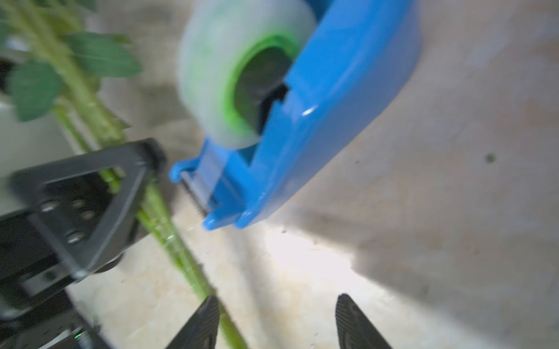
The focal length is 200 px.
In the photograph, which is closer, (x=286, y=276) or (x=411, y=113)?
(x=411, y=113)

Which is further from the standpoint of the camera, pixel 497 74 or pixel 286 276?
pixel 286 276

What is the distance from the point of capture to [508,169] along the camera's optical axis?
70 millimetres

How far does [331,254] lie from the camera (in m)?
0.110

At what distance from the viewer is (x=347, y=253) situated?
0.105 meters

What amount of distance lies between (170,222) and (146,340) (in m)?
0.264

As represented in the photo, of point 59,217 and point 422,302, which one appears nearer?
point 422,302

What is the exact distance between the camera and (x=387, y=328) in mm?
100

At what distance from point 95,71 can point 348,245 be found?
6.24 inches

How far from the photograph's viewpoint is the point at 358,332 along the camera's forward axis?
6.7cm

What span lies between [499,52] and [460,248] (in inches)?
2.63

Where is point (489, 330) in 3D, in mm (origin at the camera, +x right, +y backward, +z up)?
(85, -80, -59)

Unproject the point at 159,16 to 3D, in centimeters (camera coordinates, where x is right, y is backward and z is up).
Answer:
(-8.7, -14.7, 10.6)

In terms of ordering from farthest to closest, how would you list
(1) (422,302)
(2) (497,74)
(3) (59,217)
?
(3) (59,217), (1) (422,302), (2) (497,74)

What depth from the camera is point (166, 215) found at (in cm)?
11.6

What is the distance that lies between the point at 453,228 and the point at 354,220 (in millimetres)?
38

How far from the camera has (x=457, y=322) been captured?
8.5cm

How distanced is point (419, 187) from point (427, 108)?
30 mm

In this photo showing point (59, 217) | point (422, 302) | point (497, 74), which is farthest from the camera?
point (59, 217)

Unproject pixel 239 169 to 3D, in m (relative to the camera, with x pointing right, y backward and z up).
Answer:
(-0.017, -0.088, 0.002)

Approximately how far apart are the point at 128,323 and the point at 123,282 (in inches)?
2.66

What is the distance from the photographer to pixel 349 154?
0.096m

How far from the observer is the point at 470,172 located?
7.5 centimetres
